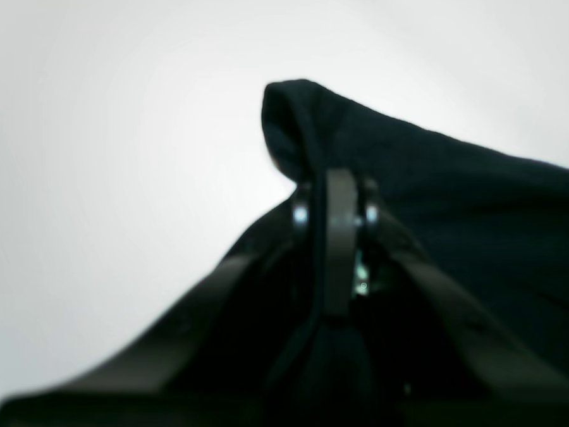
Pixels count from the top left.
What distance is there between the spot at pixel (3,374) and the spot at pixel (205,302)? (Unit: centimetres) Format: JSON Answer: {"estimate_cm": 11.0}
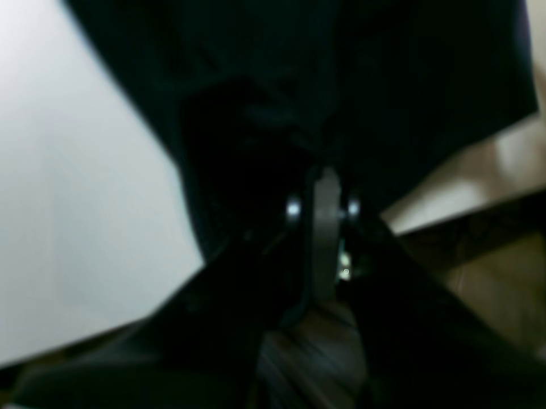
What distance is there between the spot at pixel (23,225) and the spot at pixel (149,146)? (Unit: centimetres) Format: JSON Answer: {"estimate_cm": 5.9}
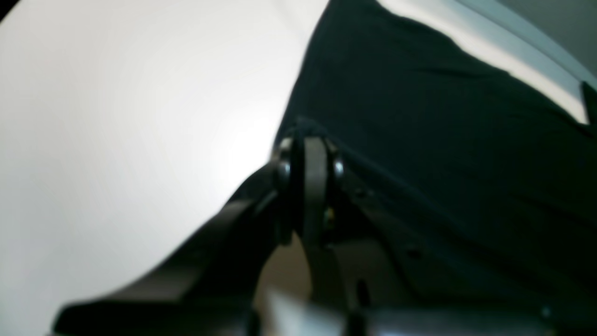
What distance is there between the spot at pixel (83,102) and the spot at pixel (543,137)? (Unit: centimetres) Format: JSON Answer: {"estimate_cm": 47.6}
